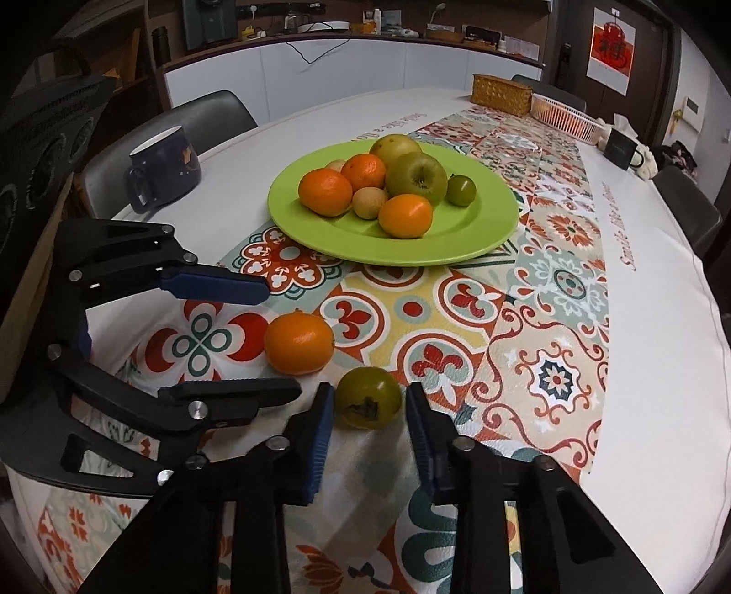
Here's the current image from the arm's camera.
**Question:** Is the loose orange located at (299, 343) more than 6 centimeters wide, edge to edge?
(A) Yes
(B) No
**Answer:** B

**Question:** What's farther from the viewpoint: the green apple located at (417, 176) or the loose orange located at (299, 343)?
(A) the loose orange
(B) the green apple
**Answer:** B

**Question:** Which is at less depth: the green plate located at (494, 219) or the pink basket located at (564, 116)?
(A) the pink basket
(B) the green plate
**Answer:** B

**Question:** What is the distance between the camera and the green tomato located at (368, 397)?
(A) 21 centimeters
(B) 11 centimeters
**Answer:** B

